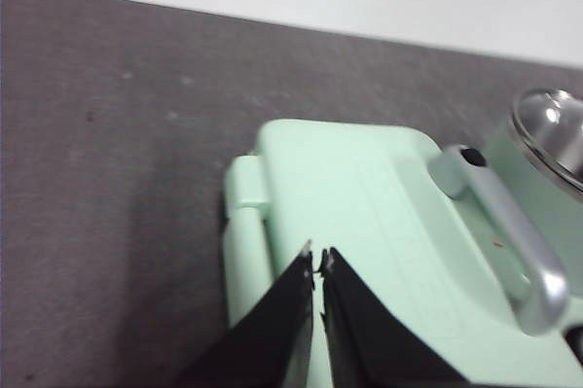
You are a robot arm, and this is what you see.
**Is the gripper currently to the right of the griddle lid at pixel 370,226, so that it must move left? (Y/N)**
N

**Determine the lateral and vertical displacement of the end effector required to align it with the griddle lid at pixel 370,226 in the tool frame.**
right: 3.4 cm, down: 7.6 cm

